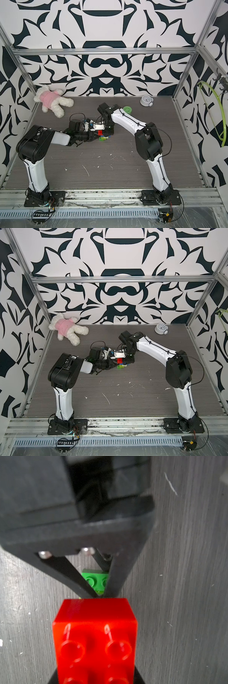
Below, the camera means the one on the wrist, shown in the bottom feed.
Operator: For a straight-on approach to the red brick at [94, 640], what lateral and vertical repositioning does the gripper need first? Round it. Use a full sentence.
Robot: Aligning the claw with the red brick at [94, 640] in the gripper's frame takes 0 cm left and 4 cm up.
